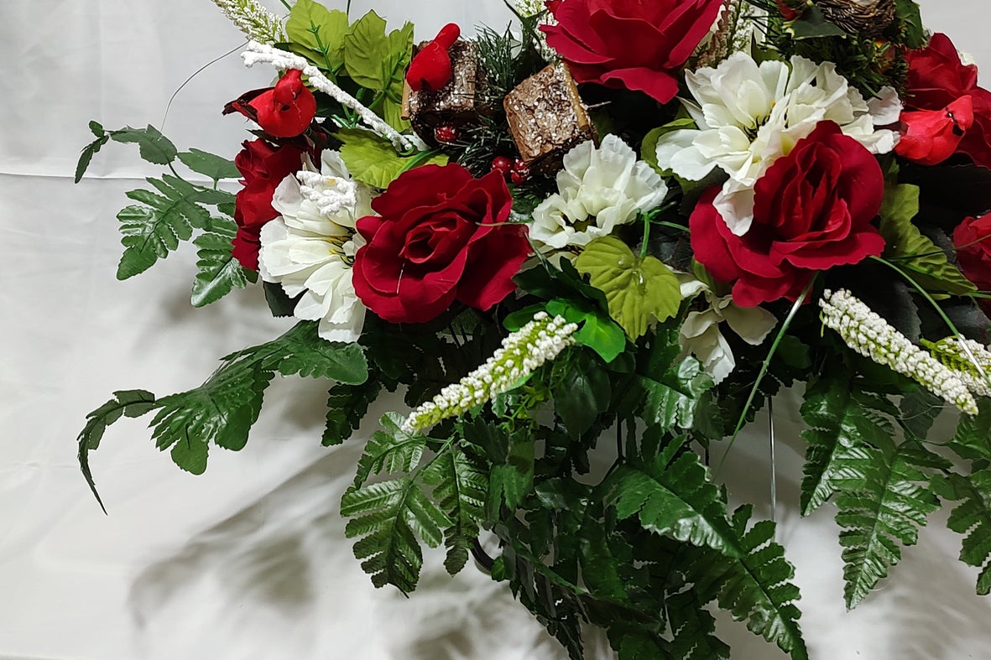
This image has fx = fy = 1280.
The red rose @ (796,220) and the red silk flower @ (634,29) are 0.144m apart.
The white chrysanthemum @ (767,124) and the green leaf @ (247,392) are 0.332m apart.
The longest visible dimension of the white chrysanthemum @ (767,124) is 0.135m.
